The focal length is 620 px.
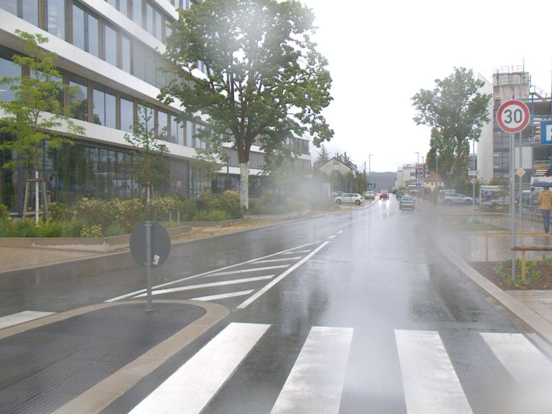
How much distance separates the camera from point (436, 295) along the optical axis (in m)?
11.6

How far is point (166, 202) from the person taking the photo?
29810 mm

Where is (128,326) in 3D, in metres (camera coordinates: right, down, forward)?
(-1.65, 1.27, 7.01)

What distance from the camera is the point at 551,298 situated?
8909 mm

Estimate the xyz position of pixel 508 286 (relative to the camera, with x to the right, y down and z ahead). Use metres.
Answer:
(4.06, 1.33, 10.55)

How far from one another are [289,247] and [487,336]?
10699 mm

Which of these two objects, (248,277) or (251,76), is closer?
(248,277)

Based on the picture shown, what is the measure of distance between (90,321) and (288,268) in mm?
5784

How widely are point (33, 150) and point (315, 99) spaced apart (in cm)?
1816

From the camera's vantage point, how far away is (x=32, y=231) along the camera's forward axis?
686 inches

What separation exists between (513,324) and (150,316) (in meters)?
4.39

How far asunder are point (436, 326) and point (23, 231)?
1359 centimetres

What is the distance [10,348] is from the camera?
590 cm

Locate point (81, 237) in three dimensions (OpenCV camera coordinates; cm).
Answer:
(-505, 75, 1632)

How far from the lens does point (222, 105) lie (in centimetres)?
3786

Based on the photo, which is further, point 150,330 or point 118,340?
point 150,330

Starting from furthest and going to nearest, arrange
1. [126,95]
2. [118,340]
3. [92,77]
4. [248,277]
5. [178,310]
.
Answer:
[126,95], [92,77], [248,277], [178,310], [118,340]

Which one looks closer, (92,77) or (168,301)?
(168,301)

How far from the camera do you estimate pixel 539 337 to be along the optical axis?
6.76 meters

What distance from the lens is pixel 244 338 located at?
659 centimetres

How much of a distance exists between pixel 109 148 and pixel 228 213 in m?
25.1

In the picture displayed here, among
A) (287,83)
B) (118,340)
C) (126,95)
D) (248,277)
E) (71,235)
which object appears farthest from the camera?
(126,95)

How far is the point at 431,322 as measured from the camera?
7382mm
